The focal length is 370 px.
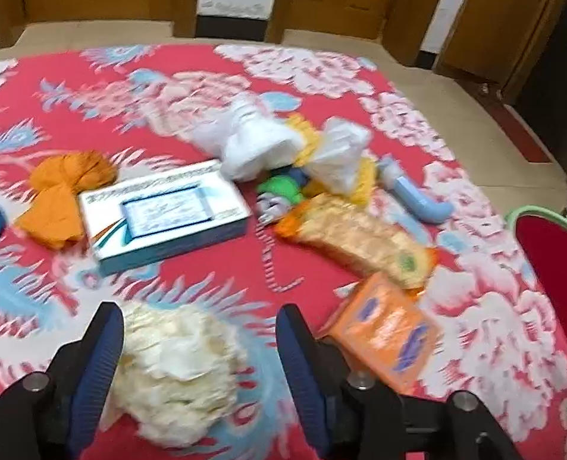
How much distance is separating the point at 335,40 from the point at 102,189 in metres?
2.08

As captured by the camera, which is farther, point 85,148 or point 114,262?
point 85,148

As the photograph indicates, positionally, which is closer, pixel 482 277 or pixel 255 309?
pixel 255 309

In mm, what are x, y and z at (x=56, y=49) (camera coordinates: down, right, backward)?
(-800, -951, -1222)

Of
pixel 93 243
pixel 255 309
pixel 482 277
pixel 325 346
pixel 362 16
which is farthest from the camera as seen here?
pixel 362 16

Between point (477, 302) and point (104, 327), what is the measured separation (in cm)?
24.9

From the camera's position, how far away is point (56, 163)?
18.2cm

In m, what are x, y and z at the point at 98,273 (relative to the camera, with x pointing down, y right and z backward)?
(0.024, -0.098, -0.178)

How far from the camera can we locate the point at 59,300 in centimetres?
16.2

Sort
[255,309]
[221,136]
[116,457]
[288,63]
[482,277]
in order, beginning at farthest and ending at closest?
[288,63] > [482,277] > [221,136] > [255,309] > [116,457]

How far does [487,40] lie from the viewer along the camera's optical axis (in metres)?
1.92

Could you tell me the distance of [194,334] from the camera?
0.13 metres

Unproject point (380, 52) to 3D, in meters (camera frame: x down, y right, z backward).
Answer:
(-1.059, 0.641, -2.007)

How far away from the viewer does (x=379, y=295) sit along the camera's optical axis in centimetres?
16.7

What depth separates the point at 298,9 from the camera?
5.809ft

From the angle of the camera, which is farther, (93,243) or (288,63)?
(288,63)

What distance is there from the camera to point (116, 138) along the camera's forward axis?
0.24 meters

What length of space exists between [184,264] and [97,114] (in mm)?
155

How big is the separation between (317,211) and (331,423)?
16.5 centimetres

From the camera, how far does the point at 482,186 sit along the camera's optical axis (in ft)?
4.63

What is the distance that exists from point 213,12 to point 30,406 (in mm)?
1756

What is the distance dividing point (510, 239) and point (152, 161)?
32.1 centimetres

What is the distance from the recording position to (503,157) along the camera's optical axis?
1665 millimetres
